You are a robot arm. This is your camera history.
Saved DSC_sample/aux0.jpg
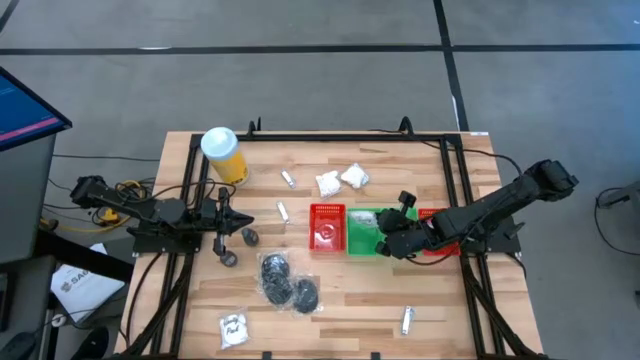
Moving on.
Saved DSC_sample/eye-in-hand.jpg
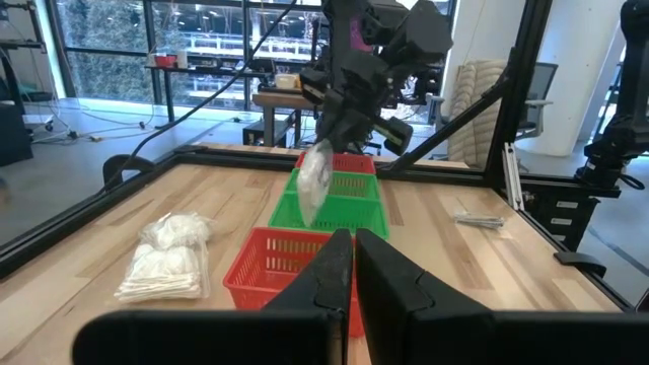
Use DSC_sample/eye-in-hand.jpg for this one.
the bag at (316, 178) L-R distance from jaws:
2 cm to the left
